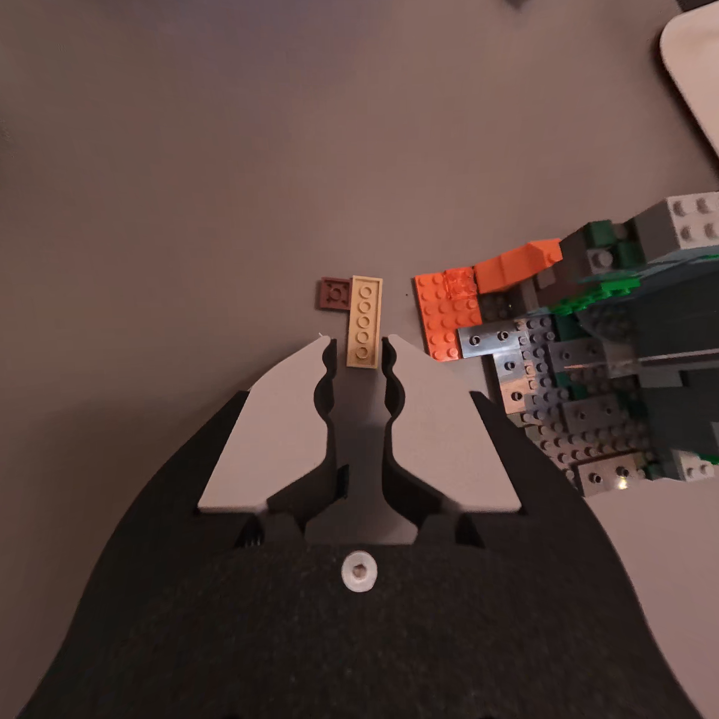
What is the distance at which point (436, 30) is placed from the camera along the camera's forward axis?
0.604 feet

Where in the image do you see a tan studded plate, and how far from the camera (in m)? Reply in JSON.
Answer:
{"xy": [364, 311], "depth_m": 0.156}

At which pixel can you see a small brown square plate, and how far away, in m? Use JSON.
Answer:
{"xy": [333, 293], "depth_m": 0.156}

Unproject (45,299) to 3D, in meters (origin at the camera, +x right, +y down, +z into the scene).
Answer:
(-0.149, -0.029, 0.144)

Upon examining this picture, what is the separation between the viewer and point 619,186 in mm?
186

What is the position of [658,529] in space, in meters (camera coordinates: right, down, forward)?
(0.162, 0.092, 0.163)

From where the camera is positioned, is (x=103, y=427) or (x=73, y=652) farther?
(x=103, y=427)

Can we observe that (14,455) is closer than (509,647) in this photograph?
No

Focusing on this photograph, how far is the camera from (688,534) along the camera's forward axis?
0.17m

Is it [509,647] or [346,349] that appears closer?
[509,647]

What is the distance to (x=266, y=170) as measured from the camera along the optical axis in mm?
163

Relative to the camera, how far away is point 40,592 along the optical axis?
130 mm

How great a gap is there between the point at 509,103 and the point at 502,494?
22.9 centimetres

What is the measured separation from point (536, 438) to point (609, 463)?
42 millimetres

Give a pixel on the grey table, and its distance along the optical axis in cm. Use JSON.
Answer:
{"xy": [194, 194], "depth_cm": 15.7}

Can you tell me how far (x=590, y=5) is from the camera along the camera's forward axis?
199 millimetres

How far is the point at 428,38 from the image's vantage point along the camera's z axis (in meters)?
0.18

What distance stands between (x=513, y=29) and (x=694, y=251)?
0.664ft

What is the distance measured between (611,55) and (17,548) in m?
0.42

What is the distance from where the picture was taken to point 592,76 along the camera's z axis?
0.19m
